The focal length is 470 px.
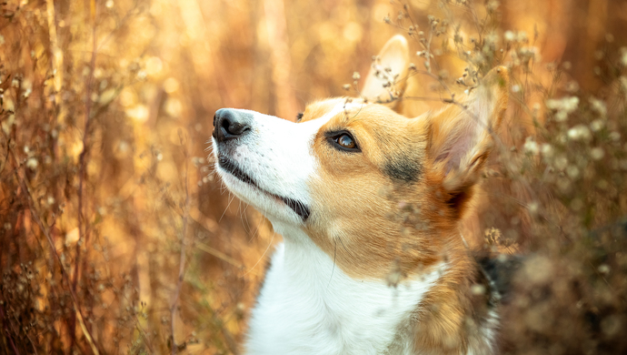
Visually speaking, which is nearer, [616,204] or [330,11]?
[616,204]

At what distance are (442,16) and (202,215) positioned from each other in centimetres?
339

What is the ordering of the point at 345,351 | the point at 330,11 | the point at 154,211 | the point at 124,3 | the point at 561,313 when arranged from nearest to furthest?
the point at 561,313 → the point at 345,351 → the point at 154,211 → the point at 124,3 → the point at 330,11

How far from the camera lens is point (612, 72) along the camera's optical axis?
2639 mm

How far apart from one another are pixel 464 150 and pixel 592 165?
863 millimetres

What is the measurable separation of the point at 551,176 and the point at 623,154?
59 cm

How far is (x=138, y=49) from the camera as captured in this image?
4.14m

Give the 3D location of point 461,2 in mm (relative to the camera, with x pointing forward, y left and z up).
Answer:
(2219, -691, 819)

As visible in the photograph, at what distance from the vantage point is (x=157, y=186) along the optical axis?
3361 mm

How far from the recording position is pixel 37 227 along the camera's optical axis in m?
2.94

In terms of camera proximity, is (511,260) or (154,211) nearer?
(511,260)

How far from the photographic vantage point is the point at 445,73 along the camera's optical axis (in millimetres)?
2047

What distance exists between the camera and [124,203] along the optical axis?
13.6 feet

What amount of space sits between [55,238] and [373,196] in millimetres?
2043

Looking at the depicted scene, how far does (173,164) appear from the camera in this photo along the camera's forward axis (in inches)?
195

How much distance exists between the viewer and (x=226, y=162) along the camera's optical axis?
2.49 meters

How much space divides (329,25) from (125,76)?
308 centimetres

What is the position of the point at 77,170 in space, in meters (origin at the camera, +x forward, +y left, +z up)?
(2.92, 1.45, 0.04)

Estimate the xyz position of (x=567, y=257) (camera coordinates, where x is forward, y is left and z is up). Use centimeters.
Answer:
(189, -101, -32)

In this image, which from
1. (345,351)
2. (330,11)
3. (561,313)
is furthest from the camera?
(330,11)

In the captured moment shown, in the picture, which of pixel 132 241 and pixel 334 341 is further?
pixel 132 241

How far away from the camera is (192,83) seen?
5.72m

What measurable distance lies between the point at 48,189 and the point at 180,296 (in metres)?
1.57
